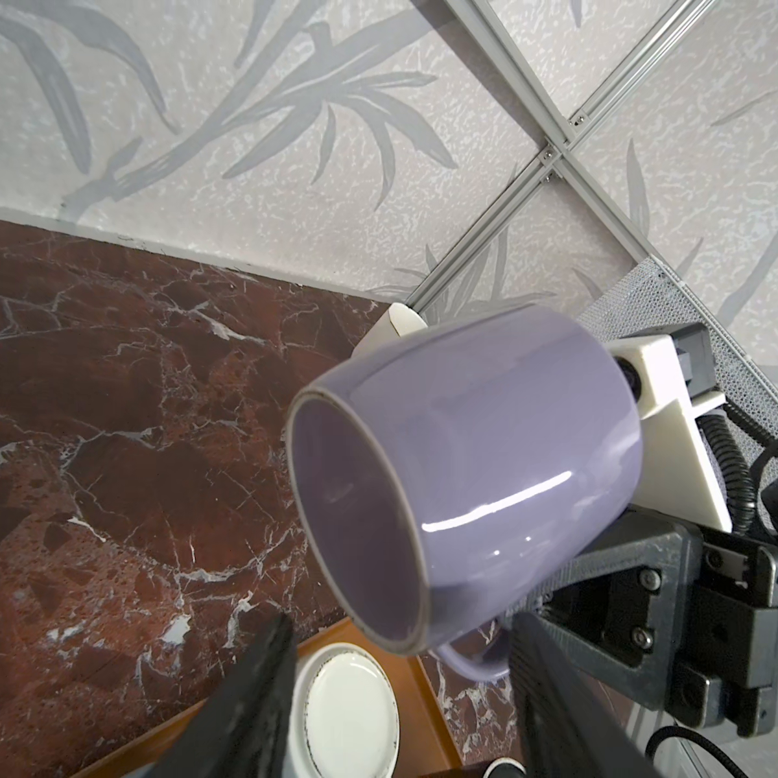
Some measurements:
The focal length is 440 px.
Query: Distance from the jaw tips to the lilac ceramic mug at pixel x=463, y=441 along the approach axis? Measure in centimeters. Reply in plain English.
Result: The fingertips would come level with the lilac ceramic mug after a forward move of 2.9 cm.
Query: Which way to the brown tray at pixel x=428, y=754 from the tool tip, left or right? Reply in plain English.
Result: To bring the tool in line with the brown tray, nudge it right.
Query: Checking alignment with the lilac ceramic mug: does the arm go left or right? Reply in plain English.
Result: Horizontally, the lilac ceramic mug is offset from the gripper to the right.
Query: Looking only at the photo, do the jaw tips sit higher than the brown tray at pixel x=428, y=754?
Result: Yes.
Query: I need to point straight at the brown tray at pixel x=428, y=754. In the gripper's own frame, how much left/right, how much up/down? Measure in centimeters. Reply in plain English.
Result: In gripper coordinates, pointing the fingers straight at the brown tray at pixel x=428, y=754 calls for a shift of 2.5 cm to the right and 34.4 cm down.
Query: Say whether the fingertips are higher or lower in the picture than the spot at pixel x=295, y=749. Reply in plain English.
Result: In the picture, the fingertips appear higher than the spot at pixel x=295, y=749.
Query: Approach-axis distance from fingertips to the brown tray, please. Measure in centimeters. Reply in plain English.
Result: Counting only the direction the gripper points, the brown tray is ahead of the jaw tips by 14.1 cm.
